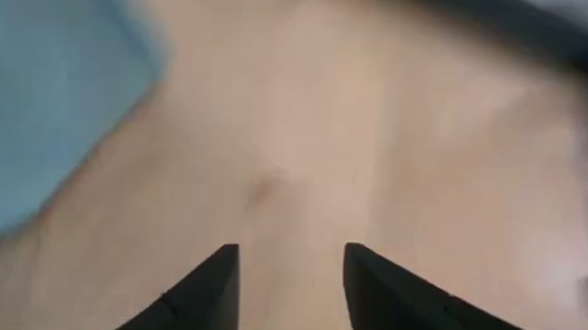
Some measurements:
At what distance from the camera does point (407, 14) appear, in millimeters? 367 millimeters
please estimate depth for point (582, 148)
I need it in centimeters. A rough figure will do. 37 centimeters
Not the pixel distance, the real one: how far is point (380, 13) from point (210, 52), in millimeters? 157 millimeters
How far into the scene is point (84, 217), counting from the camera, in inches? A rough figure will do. 8 inches
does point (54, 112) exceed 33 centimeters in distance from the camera nope
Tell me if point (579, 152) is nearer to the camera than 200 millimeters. nope
